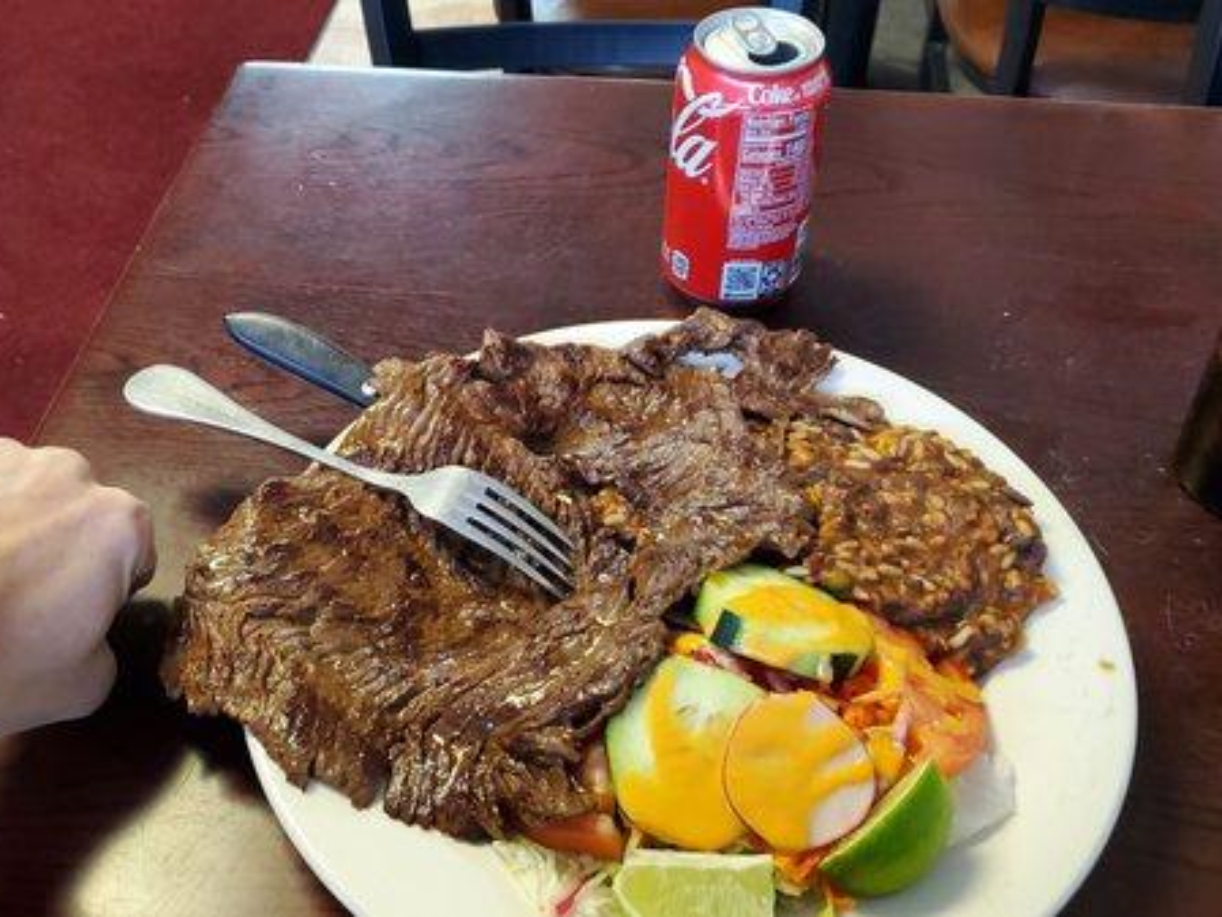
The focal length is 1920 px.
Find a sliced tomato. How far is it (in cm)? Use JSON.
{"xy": [921, 703], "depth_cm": 63.4}
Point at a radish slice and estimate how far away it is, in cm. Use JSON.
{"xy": [798, 771], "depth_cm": 59.5}
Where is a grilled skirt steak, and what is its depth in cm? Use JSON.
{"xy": [474, 629], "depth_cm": 67.5}
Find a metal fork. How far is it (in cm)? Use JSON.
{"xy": [423, 491], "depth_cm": 69.2}
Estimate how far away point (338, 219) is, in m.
0.907
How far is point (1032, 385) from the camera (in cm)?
81.1
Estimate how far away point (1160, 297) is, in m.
0.850
